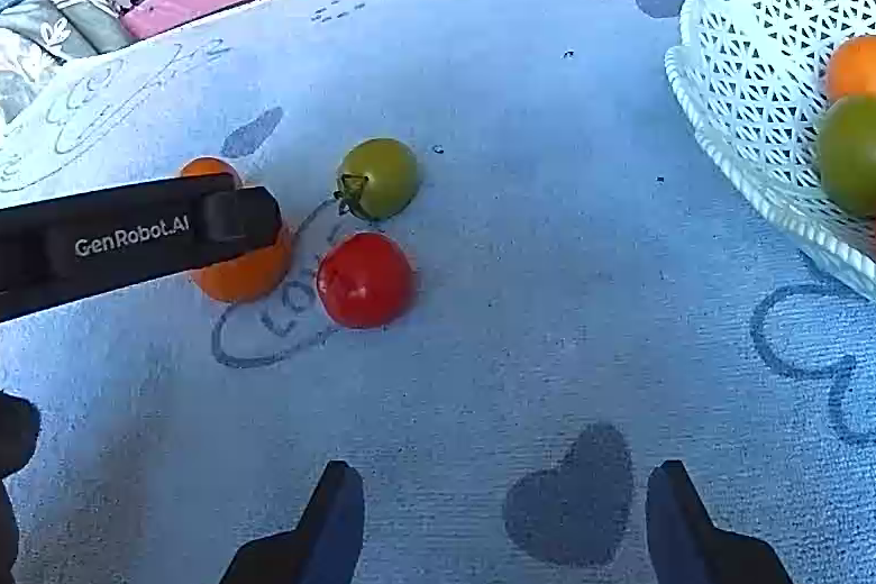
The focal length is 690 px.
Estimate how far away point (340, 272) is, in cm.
20.0
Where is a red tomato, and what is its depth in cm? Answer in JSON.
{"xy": [366, 276], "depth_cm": 19.9}
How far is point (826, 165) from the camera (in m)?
0.179
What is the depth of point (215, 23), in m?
0.469
